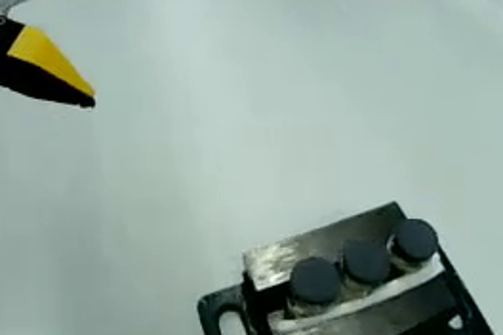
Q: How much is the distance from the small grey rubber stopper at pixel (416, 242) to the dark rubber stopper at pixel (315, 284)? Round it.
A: ~4 cm
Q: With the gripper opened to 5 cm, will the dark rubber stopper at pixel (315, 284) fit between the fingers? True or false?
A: true
